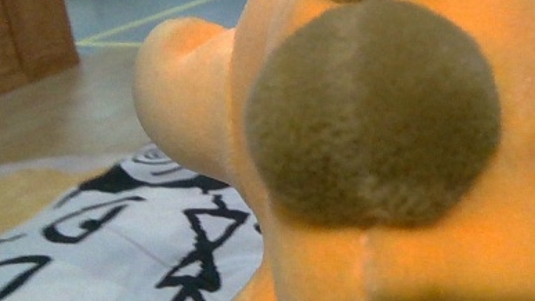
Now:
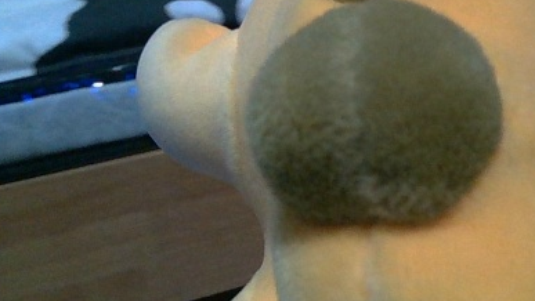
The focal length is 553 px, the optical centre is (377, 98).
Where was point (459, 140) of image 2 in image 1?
moved
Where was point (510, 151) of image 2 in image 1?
moved
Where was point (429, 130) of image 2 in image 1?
moved
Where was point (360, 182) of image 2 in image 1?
moved
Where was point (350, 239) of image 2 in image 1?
moved
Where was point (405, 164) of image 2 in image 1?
moved
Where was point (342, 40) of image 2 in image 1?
moved
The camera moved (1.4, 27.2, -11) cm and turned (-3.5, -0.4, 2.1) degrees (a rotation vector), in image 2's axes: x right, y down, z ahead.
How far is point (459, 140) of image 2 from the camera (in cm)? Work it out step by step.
Same point in image 1: it moved, so can't triangulate
Depth ≈ 6.1 cm
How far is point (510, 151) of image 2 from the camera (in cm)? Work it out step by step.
Same point in image 1: it moved, so can't triangulate
Depth ≈ 6.5 cm
